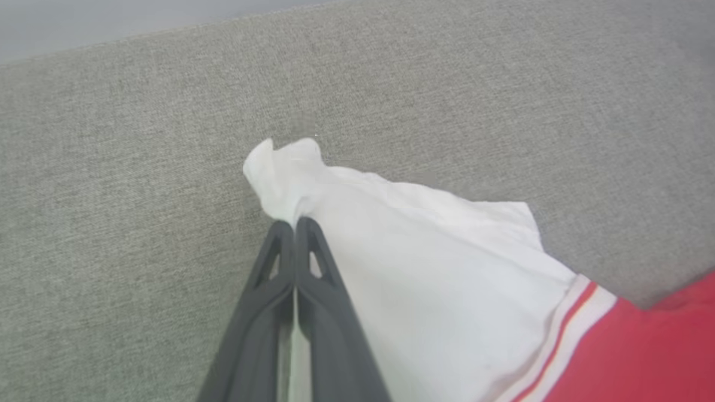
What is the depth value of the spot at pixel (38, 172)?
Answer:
Roughly 155 mm
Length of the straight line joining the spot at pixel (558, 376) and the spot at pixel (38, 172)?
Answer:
Roughly 253 mm
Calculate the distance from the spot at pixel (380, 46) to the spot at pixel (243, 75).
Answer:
Roughly 83 mm
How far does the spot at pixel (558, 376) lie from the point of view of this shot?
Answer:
Roughly 166 mm
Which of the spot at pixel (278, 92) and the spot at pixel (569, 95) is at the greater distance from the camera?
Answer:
The spot at pixel (569, 95)
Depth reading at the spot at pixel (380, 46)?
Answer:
Roughly 222 mm
